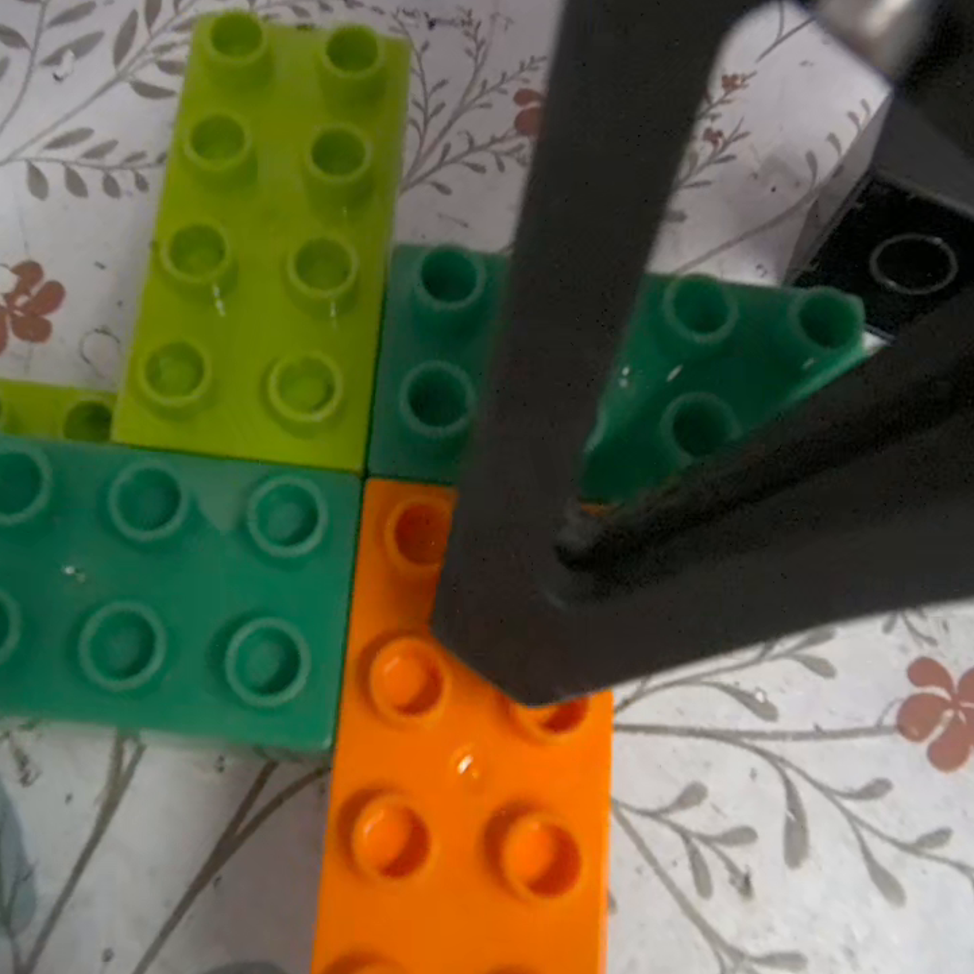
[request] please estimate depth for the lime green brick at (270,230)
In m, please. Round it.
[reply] About 0.12 m
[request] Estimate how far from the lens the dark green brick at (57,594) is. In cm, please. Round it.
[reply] About 11 cm
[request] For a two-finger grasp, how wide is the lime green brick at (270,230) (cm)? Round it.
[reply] About 3 cm
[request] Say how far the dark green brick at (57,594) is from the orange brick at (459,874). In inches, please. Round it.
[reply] About 2 in
